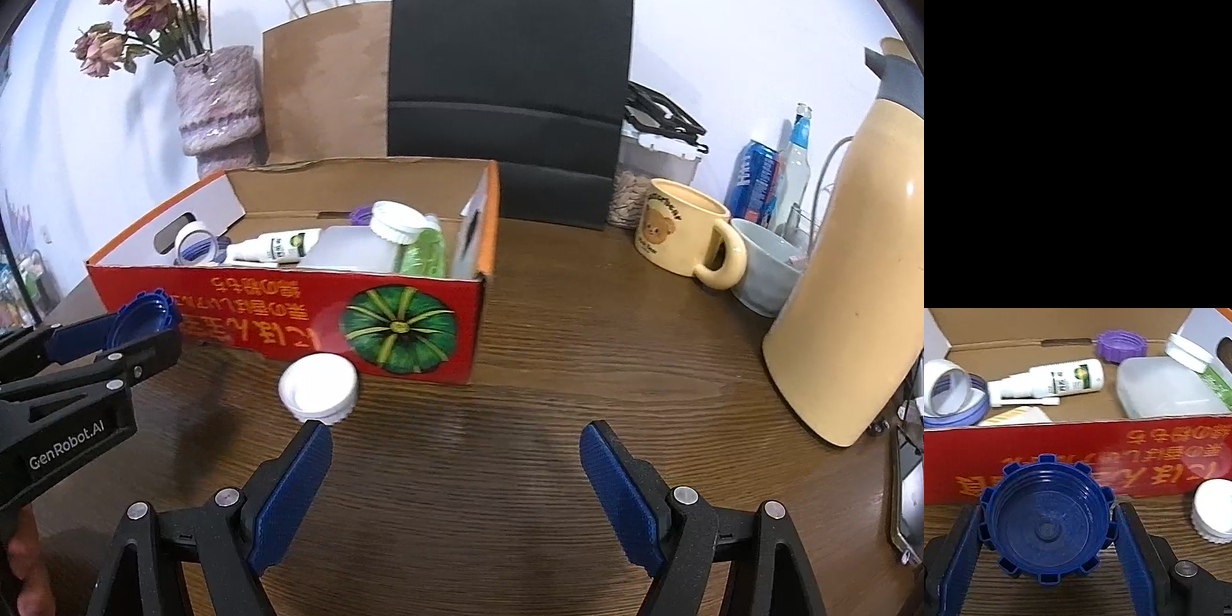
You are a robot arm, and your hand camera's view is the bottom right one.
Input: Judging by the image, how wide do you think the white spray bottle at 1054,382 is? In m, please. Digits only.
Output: 0.033
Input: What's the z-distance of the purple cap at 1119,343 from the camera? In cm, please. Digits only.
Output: 29.8
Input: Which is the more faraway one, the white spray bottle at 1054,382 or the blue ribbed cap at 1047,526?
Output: white spray bottle
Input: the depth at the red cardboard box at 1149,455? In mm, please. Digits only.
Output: 155
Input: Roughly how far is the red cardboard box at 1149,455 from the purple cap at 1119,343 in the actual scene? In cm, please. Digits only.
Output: 17.5
